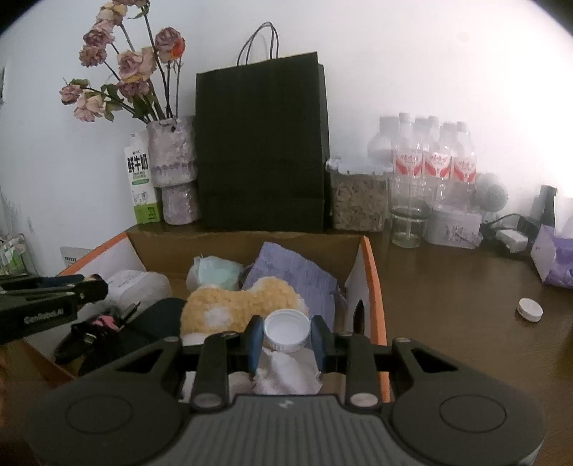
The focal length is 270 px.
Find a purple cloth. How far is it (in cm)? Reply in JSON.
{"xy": [317, 287], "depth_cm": 26.8}
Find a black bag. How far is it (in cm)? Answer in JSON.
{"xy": [261, 118], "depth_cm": 42.5}
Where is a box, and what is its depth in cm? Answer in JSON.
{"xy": [162, 248], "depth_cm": 33.8}
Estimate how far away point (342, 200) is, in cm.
46.1
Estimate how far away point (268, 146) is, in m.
0.443
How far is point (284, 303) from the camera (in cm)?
20.0
